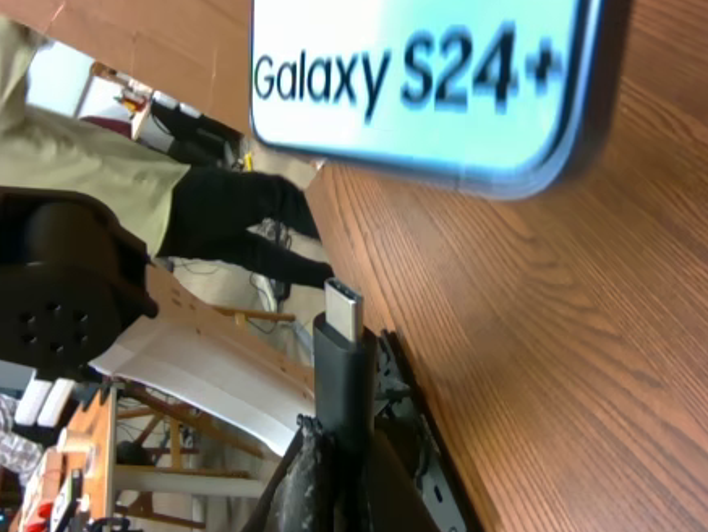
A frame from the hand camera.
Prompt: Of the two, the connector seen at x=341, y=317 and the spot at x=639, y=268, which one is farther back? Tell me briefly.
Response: Farther: the spot at x=639, y=268

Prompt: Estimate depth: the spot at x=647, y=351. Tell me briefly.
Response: Looks like 400mm.

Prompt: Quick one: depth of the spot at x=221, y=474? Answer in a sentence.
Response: It's about 2117mm away.

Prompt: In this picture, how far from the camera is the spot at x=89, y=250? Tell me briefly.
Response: Looks like 276mm.

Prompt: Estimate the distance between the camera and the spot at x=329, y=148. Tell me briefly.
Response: About 93mm from the camera.

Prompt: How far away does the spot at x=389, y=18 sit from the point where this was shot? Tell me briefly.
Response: Around 78mm.

